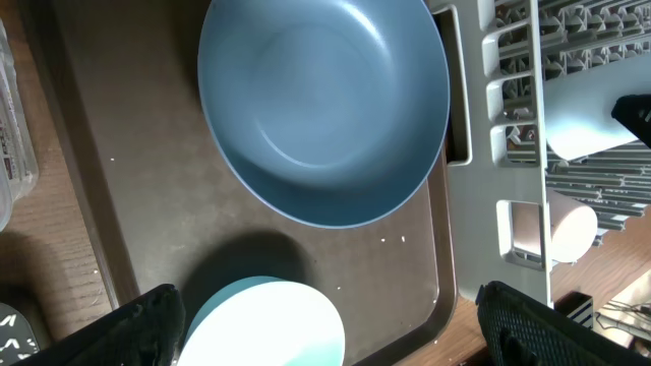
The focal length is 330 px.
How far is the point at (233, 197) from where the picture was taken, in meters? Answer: roughly 0.249m
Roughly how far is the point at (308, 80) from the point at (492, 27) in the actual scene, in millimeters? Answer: roughly 166mm
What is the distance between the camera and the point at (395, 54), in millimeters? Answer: roughly 287mm
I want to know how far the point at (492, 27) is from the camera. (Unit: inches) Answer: roughly 11.1in
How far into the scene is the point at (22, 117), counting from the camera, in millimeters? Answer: roughly 181mm
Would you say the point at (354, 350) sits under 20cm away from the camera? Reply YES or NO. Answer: NO
